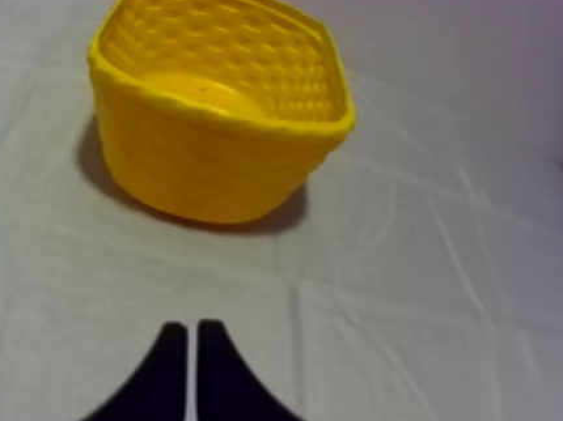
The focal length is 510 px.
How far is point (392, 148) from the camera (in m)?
0.516
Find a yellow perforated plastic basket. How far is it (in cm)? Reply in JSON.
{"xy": [227, 115], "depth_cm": 27.9}
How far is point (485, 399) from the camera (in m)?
0.335
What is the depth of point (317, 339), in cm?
32.8
